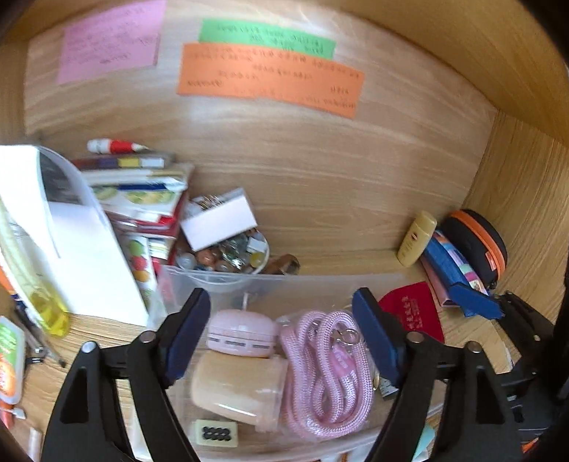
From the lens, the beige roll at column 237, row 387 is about 12.5 centimeters away.
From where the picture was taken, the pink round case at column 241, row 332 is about 16.1 centimeters away.
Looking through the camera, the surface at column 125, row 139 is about 20.2 centimeters away.
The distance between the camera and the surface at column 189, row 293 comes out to 20.3 centimeters.
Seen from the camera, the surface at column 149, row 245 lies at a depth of 17.4 centimeters.
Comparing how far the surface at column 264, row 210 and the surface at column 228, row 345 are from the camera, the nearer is the surface at column 228, row 345.
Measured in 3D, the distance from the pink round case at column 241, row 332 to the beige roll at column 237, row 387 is 4.5 centimeters.
